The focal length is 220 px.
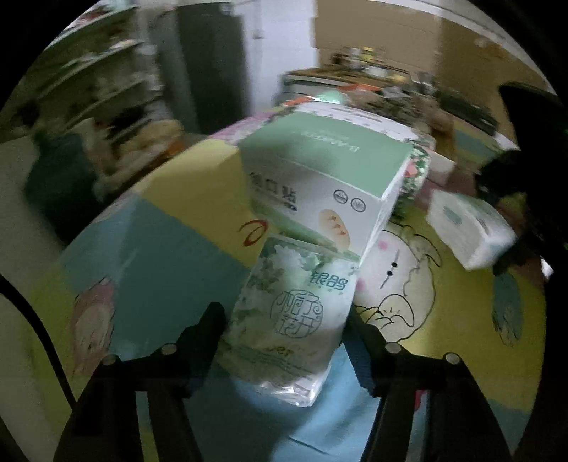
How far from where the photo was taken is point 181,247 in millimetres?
156

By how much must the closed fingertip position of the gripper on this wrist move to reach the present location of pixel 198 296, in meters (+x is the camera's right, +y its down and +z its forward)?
(-0.053, -0.003, 0.001)

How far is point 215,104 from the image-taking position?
5.103ft

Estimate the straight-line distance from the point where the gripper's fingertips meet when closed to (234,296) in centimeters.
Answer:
3.0

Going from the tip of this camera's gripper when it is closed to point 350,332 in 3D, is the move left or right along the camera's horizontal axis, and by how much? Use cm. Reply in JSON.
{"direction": "right", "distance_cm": 3.1}

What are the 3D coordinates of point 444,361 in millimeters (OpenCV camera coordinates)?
(63, 44, 57)

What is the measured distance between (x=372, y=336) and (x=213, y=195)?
17.1cm

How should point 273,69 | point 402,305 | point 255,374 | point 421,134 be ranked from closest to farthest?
point 255,374 < point 402,305 < point 421,134 < point 273,69

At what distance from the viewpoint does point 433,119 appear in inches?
9.91

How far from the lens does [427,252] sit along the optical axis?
0.455 ft

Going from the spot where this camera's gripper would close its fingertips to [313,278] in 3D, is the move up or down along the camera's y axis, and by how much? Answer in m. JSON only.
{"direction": "up", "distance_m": 0.020}

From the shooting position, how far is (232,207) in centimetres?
17.8

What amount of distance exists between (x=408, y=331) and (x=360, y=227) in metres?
0.071

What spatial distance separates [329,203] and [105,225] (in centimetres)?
23.2

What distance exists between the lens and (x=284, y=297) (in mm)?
100

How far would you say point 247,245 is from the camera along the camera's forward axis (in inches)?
6.02

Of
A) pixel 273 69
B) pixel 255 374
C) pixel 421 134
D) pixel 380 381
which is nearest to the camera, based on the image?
pixel 380 381

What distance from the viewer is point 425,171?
0.119 metres

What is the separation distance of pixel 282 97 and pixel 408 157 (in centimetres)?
162.4

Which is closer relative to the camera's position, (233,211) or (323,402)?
(323,402)

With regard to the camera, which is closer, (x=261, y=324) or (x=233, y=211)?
(x=261, y=324)

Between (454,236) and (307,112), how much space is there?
0.499ft

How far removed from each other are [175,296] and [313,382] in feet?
0.339

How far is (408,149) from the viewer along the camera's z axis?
0.106 metres

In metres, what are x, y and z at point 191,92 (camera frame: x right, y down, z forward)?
(-0.717, -1.226, 1.287)

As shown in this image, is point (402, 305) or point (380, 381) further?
point (402, 305)

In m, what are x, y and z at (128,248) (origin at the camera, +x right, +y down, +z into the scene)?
(-0.137, 0.000, 0.160)
